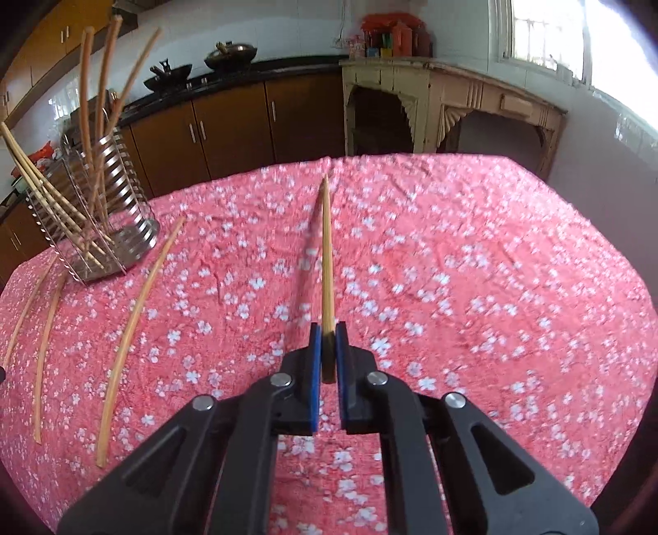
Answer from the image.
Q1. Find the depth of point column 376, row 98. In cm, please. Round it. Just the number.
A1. 110

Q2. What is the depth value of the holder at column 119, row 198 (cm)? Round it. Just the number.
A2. 16

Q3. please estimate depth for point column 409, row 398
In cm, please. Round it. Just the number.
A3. 7

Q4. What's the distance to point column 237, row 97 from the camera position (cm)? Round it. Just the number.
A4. 97

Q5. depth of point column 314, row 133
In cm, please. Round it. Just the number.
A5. 123

